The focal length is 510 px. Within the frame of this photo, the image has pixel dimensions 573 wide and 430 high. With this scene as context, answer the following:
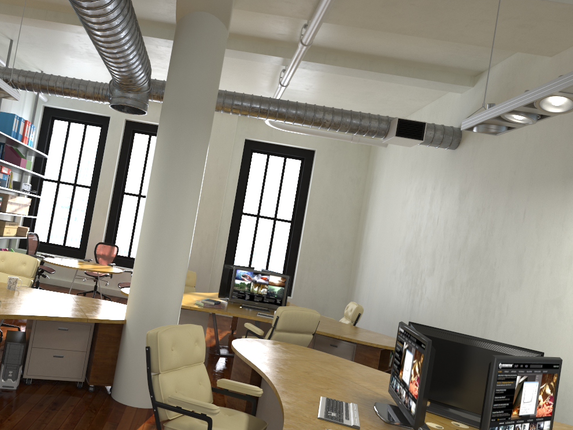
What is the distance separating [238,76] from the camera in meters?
8.78

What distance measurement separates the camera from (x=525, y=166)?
618 cm

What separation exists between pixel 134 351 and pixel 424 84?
558cm

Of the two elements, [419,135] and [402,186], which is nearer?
[419,135]

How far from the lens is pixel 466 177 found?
7.42 m

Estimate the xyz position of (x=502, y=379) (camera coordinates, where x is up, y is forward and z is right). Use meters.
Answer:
(-0.87, 2.99, 1.11)

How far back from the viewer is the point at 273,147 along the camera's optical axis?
1173cm

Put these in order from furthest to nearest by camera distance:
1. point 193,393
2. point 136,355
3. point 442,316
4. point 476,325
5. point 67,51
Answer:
1. point 67,51
2. point 442,316
3. point 476,325
4. point 136,355
5. point 193,393

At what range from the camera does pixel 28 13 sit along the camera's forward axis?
22.1 feet

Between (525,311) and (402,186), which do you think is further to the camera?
(402,186)

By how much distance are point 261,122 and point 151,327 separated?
7.64 m

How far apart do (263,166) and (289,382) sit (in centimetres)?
1607

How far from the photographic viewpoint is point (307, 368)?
4.23 metres

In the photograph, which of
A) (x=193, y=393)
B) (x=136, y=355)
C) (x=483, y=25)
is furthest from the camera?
(x=483, y=25)

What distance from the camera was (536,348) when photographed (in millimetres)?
5466

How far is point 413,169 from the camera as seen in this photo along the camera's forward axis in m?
9.27

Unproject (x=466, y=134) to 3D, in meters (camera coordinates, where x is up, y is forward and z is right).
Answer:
(1.10, 7.66, 2.40)

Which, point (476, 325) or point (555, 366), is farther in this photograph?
point (476, 325)

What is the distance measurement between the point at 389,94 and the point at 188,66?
16.1 feet

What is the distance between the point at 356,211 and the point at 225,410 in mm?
8645

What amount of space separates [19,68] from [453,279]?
8759 millimetres

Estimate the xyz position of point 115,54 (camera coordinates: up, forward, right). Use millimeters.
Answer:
(1653, 5029, -1733)

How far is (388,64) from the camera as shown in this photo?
7536mm
